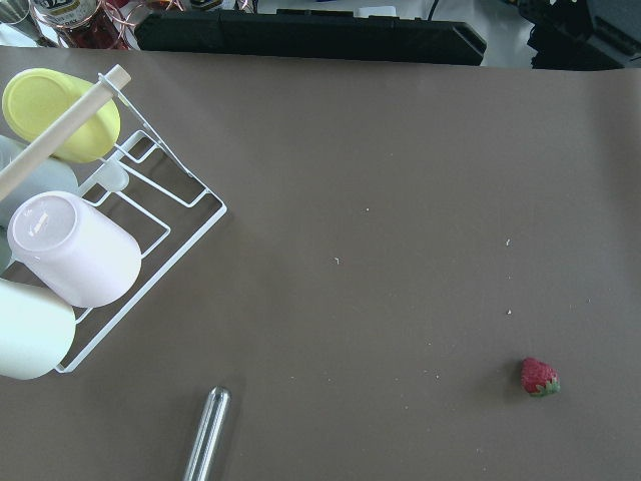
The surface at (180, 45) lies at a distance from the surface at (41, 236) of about 12.2 inches.
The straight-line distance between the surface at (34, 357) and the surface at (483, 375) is 15.3 inches.
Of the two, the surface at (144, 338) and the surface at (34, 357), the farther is the surface at (144, 338).
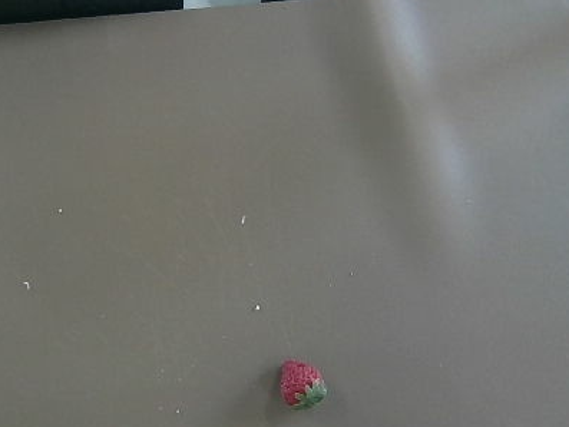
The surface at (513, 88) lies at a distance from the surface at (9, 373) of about 19.2 inches.
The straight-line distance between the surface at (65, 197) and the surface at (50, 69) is 4.6 inches.
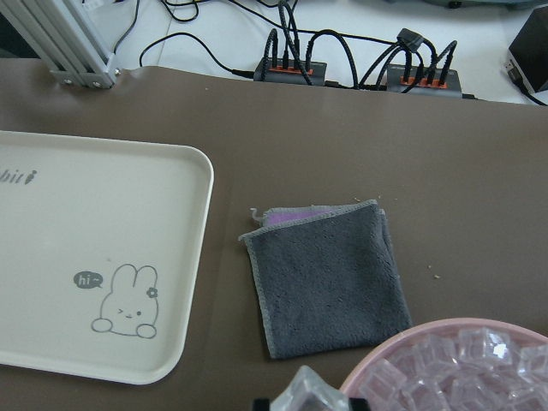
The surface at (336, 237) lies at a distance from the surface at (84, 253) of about 9.4 inches.
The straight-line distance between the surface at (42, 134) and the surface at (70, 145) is 1.3 inches.
